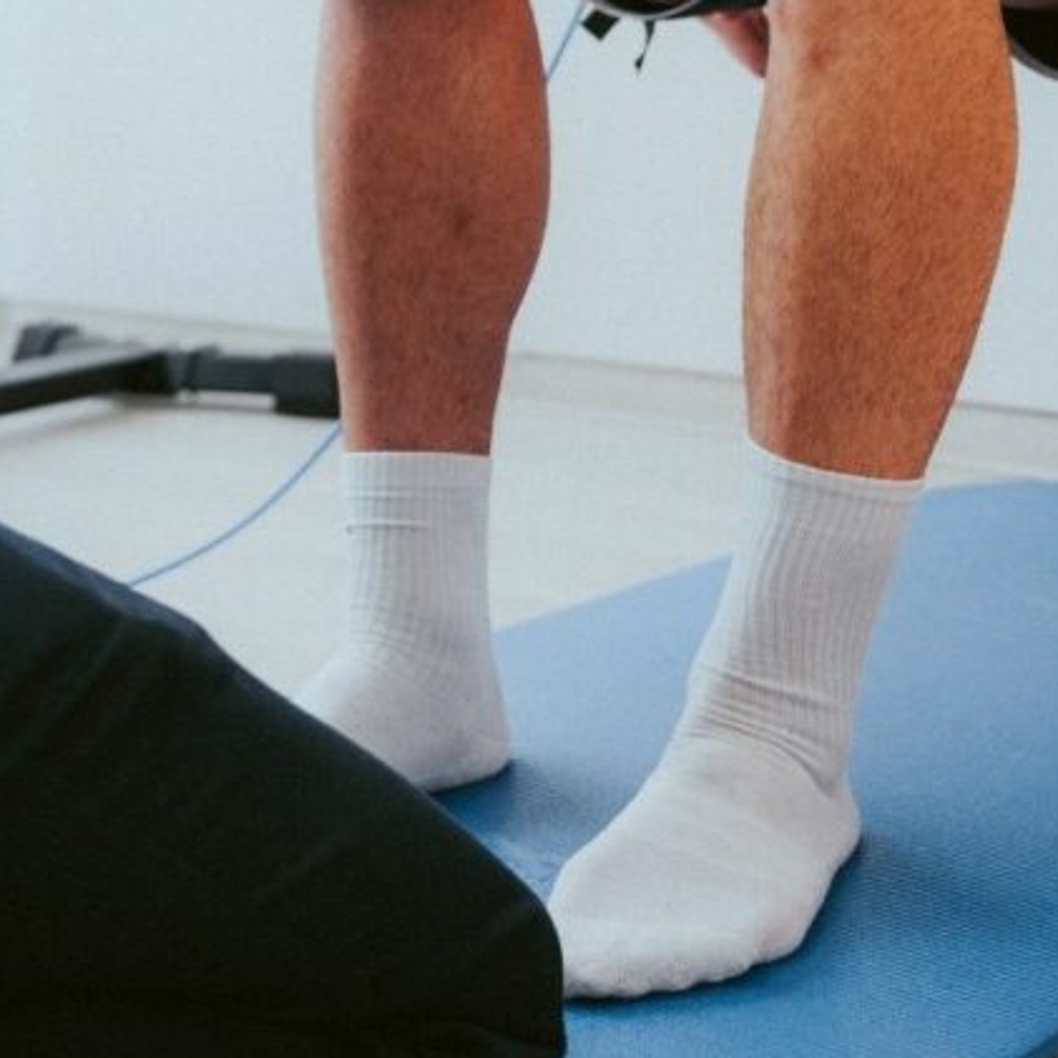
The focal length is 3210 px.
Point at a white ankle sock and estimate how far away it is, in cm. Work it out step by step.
Location: (747, 752)
Edge pixels: (639, 993), (860, 478)
Apparent span = √((860 − 639)² + (993 − 478)²) = 560 px
Physical span ≈ 23.0 cm
Depth = focal length × physical span ÷ apparent span = 3210 × 23.0 ÷ 560 = 131.8 cm
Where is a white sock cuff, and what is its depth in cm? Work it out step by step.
Location: (830, 478)
Edge pixels: (747, 458), (916, 498)
Apparent span = √((916 − 747)² + (498 − 458)²) = 174 px
Physical span ≈ 7.2 cm
Depth = focal length × physical span ÷ apparent span = 3210 × 7.2 ÷ 174 = 132.8 cm
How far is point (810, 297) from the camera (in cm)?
132.1
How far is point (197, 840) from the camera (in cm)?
103.9
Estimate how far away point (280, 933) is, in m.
1.057
